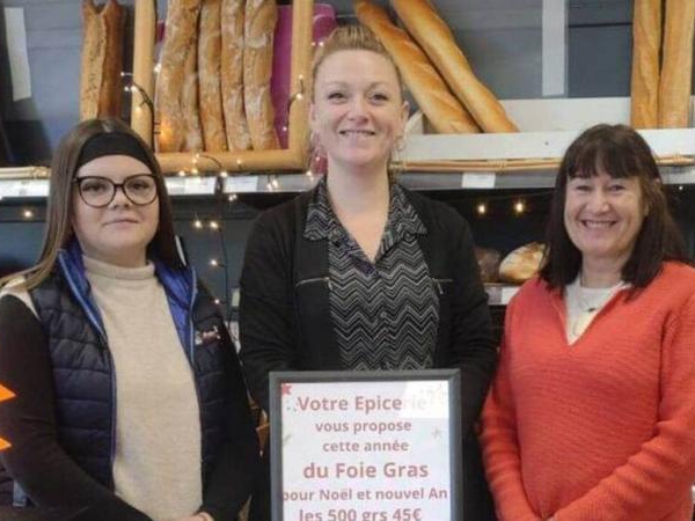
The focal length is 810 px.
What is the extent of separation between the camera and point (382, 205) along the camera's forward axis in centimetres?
150

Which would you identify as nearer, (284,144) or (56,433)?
(56,433)

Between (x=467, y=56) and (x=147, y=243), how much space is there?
137 cm

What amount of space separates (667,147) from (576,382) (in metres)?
0.82

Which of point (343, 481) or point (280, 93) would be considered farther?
point (280, 93)

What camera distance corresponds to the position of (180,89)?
223 cm

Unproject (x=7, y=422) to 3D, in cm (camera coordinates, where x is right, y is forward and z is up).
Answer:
(-52, 122, -25)

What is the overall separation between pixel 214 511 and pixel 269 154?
1.01 meters

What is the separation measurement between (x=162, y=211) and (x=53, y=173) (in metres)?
0.20

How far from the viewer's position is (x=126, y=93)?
2.47 metres

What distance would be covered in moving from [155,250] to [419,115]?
94cm

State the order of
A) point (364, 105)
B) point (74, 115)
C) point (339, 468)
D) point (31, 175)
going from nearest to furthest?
point (339, 468) < point (364, 105) < point (31, 175) < point (74, 115)

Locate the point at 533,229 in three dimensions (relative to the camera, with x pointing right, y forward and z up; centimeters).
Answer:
(56, 246, 9)

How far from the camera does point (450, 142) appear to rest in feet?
6.66

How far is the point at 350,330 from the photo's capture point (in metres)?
1.42

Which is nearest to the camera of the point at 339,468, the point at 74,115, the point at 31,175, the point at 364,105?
the point at 339,468

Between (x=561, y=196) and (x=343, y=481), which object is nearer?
(x=343, y=481)

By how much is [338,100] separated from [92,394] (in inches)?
25.3

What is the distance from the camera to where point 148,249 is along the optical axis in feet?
4.84

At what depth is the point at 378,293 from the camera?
1421mm

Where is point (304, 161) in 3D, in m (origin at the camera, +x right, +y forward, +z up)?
(-0.11, 2.07, 0.25)

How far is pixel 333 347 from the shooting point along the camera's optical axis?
142 cm

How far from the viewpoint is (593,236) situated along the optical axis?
4.61 feet
